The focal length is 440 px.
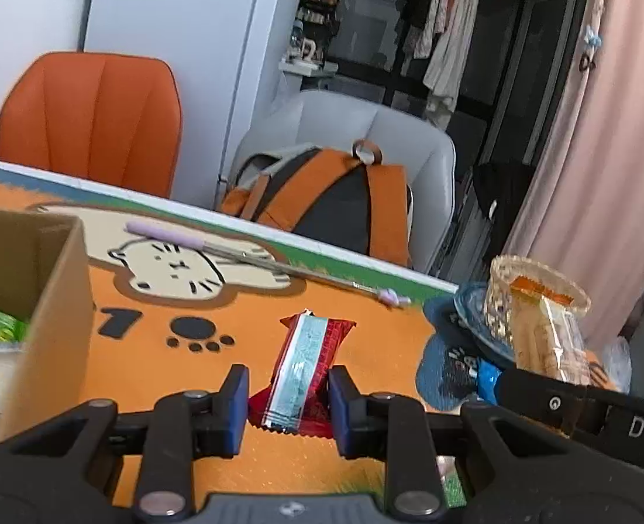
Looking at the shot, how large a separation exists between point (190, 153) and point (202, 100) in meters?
0.144

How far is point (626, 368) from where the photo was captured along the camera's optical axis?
153.7 cm

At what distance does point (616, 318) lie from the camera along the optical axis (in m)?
1.677

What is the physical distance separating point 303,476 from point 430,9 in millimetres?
2473

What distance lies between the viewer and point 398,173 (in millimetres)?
798

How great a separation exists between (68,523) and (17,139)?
3.542 feet

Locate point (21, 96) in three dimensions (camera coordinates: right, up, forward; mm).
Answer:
(-705, 404, 804)

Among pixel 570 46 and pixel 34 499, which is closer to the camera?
pixel 34 499

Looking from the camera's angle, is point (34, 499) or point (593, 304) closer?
point (34, 499)

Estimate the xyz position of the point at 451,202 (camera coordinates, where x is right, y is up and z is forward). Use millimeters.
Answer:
(246, 112, 795)

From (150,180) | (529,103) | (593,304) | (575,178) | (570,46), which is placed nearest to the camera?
(150,180)

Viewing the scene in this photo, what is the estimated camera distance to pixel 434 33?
2.139 meters

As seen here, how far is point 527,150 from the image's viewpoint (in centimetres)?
232.6

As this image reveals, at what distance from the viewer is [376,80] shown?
9.878 ft

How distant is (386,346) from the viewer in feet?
1.253

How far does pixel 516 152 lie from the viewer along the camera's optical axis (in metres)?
2.581

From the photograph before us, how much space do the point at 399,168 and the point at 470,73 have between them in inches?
101.78

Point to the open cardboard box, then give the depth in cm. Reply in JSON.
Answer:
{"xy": [51, 291], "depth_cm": 16.7}
